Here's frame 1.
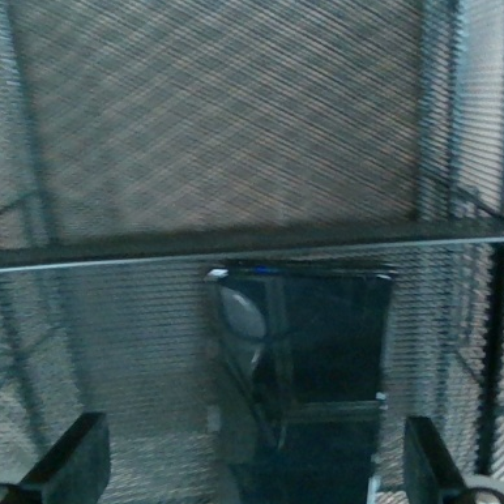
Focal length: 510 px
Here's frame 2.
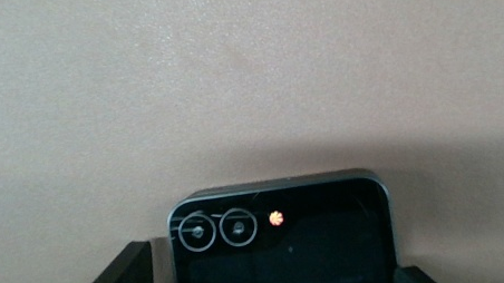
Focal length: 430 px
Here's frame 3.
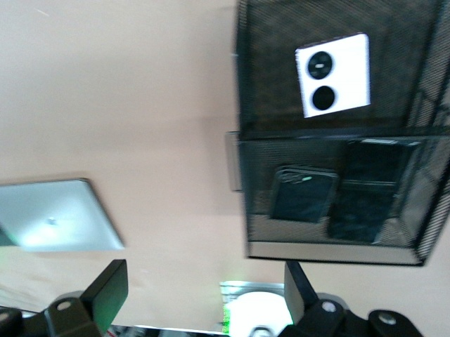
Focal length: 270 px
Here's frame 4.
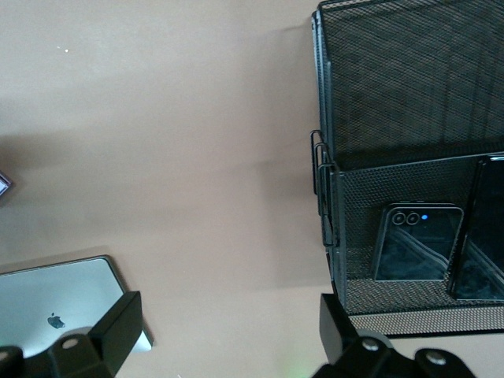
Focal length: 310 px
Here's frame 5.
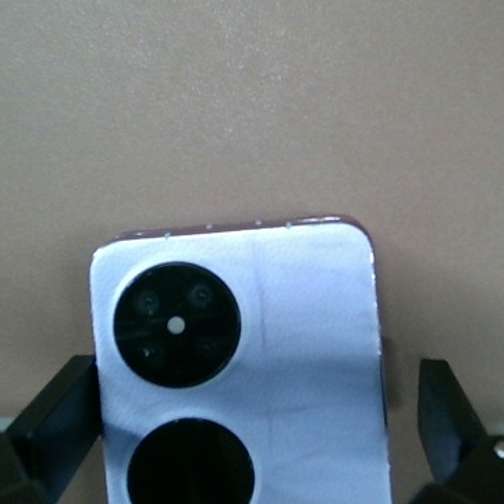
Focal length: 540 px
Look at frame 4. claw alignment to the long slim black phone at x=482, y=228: right: 227 millimeters, up: 9 millimeters
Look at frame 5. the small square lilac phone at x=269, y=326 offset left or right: right: 2 millimeters
